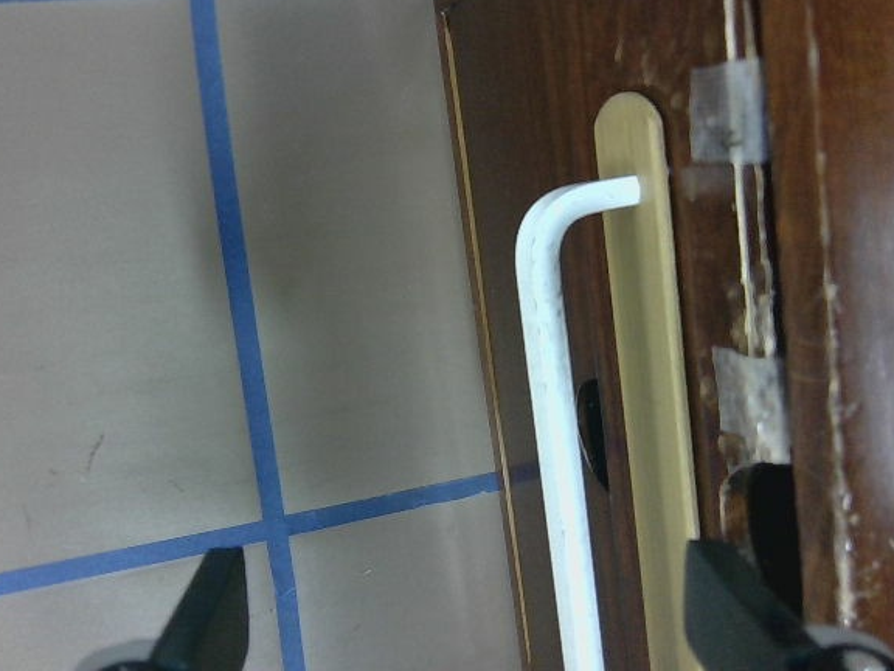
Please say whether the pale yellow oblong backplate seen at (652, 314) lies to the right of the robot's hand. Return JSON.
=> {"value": true}
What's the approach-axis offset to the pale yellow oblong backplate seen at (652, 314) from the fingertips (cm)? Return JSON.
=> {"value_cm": 3.4}
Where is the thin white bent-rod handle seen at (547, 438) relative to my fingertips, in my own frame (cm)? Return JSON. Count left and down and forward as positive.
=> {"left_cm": -2.5, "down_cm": -1.8, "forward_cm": 3.1}
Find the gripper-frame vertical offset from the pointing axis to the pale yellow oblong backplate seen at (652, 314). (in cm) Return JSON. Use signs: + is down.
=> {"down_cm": -5.0}
